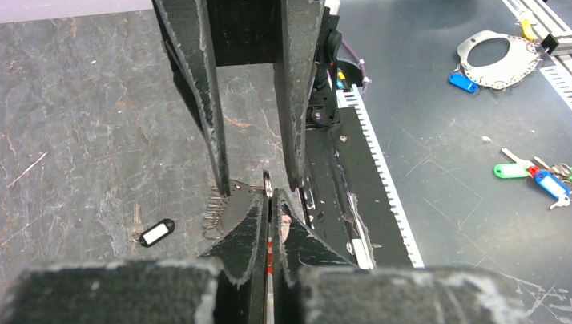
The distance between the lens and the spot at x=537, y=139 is 54.2 centimeters.
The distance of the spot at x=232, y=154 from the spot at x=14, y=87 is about 41.6 centimeters.
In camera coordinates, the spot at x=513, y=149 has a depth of 53.1 centimeters.
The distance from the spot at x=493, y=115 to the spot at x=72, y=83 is 71.3 centimeters.
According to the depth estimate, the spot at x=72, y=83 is 58.7 centimeters from the camera.
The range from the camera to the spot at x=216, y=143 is 13.8 centimeters.
